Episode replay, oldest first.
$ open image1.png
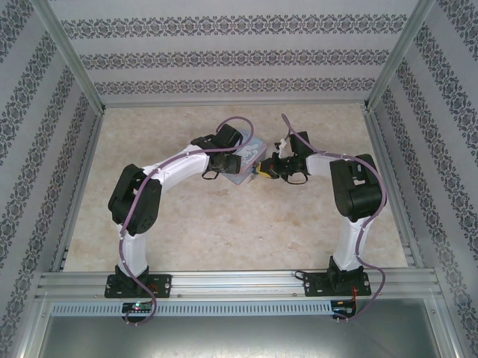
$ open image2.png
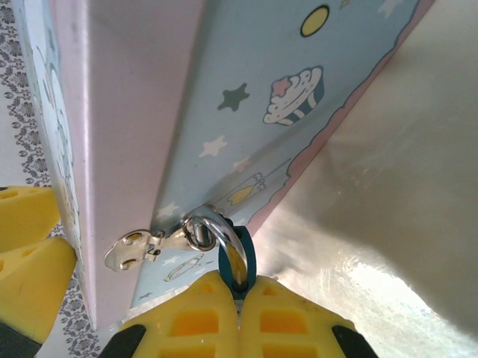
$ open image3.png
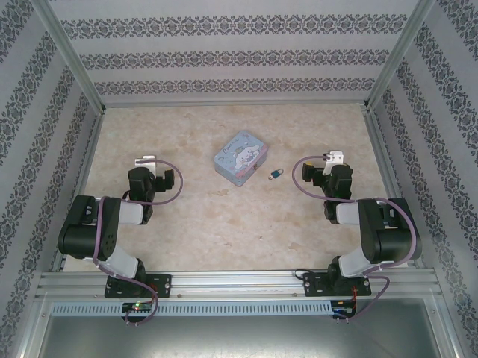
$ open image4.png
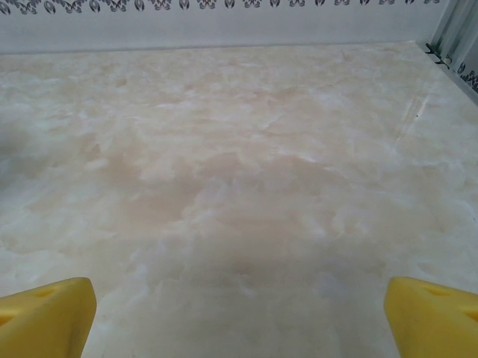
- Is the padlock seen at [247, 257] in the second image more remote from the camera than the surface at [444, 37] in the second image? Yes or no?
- yes
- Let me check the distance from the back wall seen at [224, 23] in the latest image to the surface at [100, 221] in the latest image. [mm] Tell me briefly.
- Around 323 millimeters.
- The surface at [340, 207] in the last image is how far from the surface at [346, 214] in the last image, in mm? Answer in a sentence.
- It's about 7 millimeters.
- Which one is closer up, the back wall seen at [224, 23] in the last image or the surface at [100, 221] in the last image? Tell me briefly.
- The surface at [100, 221] in the last image.
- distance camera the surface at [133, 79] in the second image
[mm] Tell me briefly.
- 46 millimeters from the camera.
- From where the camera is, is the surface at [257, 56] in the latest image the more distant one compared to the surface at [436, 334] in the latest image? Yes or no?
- yes
